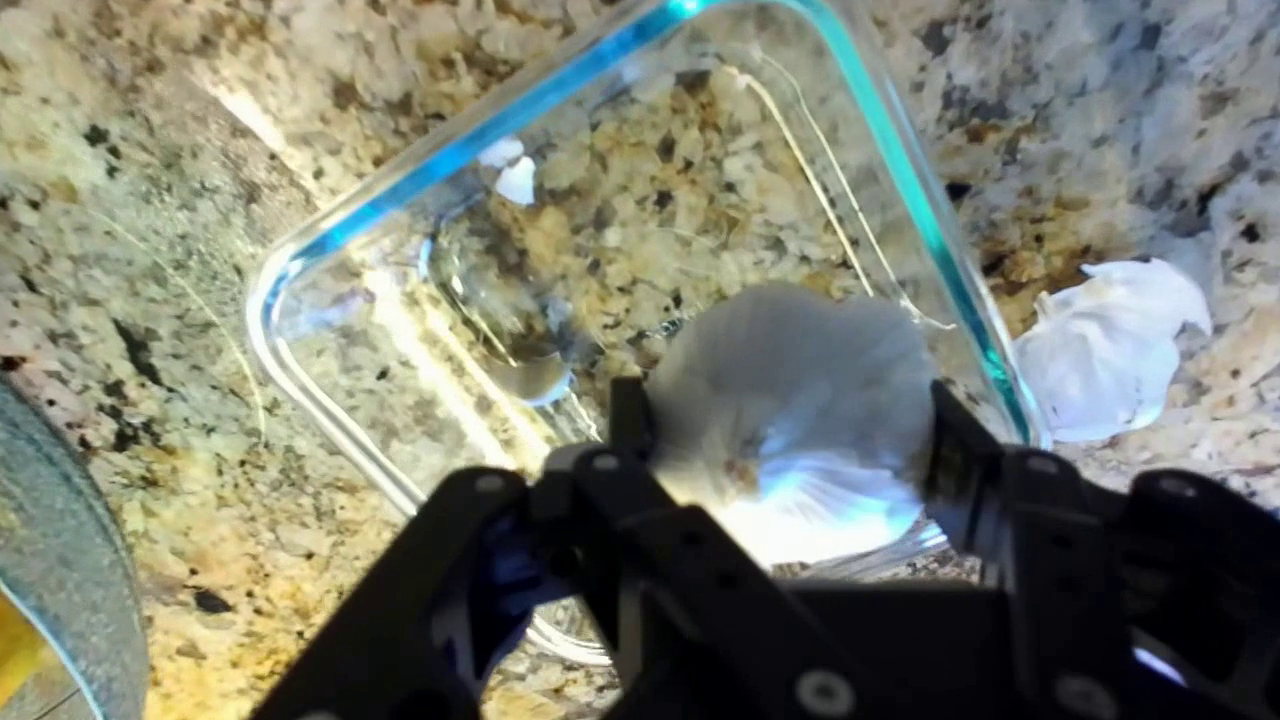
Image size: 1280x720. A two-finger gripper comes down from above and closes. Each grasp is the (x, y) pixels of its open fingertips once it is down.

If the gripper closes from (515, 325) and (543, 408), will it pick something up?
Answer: Yes

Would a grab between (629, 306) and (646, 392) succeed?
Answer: No

